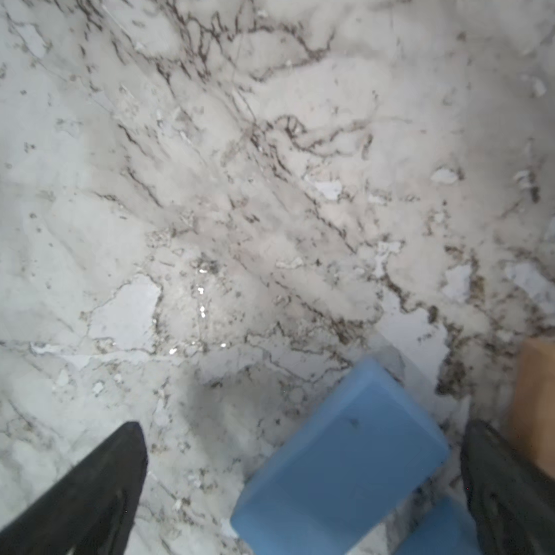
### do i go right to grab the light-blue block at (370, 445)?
yes

